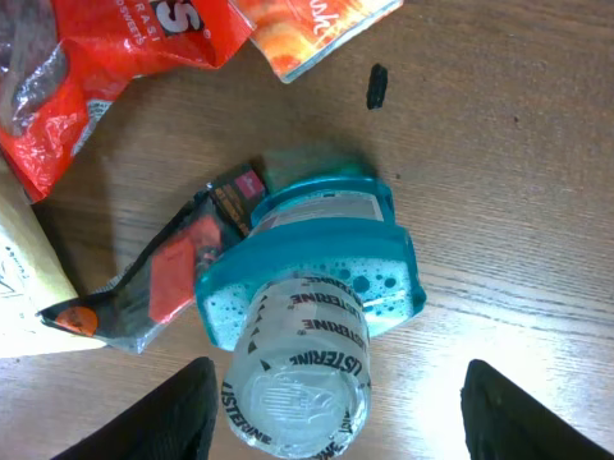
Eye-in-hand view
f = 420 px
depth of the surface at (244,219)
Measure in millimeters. roughly 246 millimeters
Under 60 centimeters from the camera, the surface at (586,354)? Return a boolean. true
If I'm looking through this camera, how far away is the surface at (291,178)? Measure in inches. roughly 9.7 inches
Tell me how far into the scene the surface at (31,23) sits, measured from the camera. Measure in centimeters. roughly 18.8 centimeters
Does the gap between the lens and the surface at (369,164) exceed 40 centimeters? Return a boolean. false
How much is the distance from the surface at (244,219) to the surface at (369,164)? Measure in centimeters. roughly 7.9 centimeters
